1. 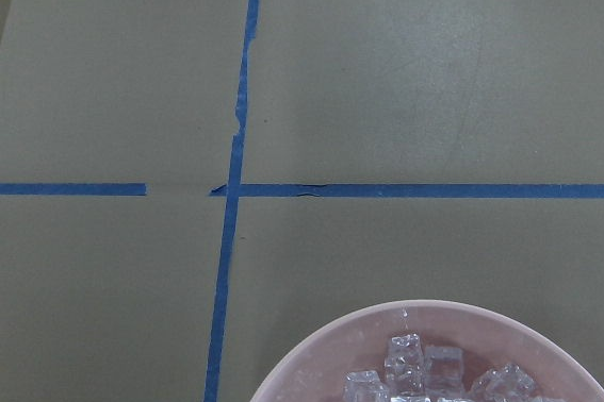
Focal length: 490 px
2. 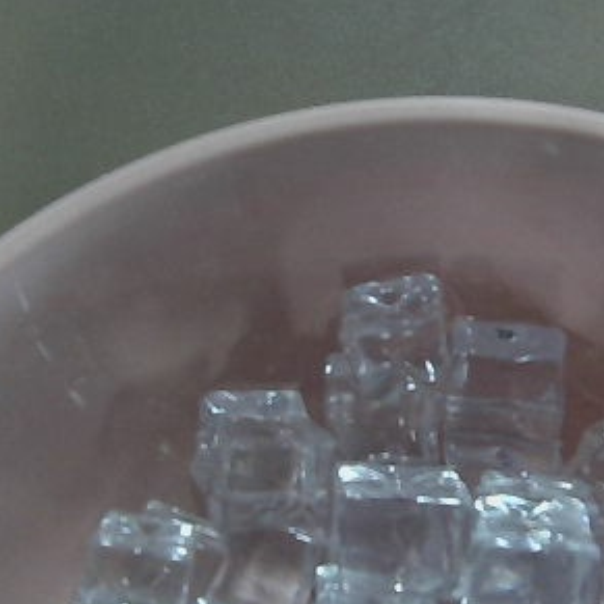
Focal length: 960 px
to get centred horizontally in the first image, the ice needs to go left.
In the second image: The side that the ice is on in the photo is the right.
